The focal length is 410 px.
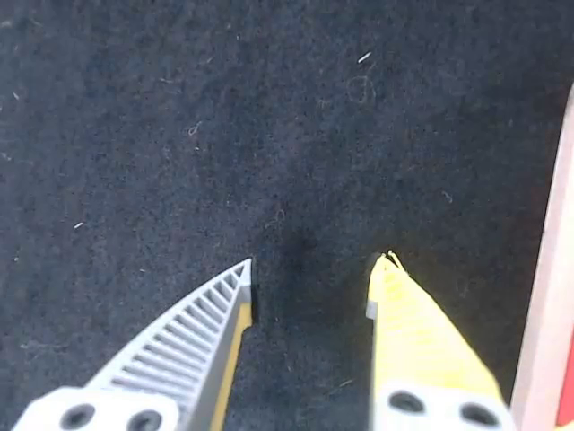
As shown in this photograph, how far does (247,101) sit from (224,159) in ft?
0.071

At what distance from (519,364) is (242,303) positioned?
0.096 metres

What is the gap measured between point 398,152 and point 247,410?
10.5cm

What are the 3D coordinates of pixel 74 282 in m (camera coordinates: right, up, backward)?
(-0.075, -0.027, -0.152)

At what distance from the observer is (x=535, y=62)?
0.436 feet

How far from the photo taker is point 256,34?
0.143 meters

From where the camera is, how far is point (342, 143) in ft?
0.459

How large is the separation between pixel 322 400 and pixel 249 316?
4.8cm

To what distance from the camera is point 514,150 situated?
134 millimetres

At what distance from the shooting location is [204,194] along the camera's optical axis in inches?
5.73

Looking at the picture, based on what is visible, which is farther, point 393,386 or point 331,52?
point 331,52

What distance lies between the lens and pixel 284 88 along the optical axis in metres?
0.142

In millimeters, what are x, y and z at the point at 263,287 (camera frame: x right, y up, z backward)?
(-5, -27, -144)

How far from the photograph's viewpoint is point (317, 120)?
0.141m

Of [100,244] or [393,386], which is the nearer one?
[393,386]

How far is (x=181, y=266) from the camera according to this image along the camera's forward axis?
0.483ft

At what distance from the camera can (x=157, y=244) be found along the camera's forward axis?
0.148 meters

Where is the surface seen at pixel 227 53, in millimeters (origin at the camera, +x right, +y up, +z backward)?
(-18, 55, -144)

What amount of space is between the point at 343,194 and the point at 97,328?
0.102 metres

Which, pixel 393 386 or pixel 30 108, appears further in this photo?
pixel 30 108

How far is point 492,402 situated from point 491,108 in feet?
0.316
